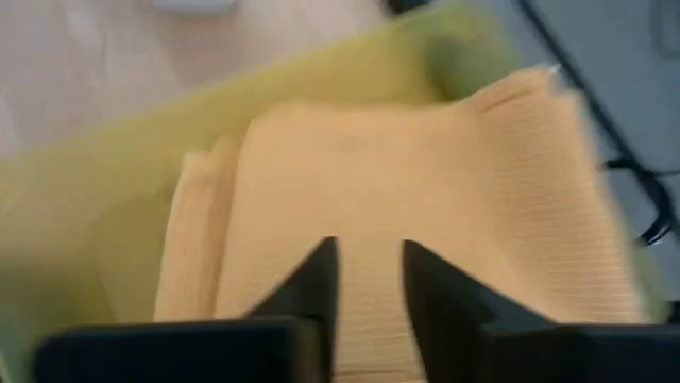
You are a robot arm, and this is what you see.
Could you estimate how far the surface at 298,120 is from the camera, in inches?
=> 6.0
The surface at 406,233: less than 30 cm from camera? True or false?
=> true
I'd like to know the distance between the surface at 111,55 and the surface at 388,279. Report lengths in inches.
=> 9.0
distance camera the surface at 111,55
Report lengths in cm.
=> 22.3
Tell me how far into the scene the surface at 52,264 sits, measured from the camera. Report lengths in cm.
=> 18.8
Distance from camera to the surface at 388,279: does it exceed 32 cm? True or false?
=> false
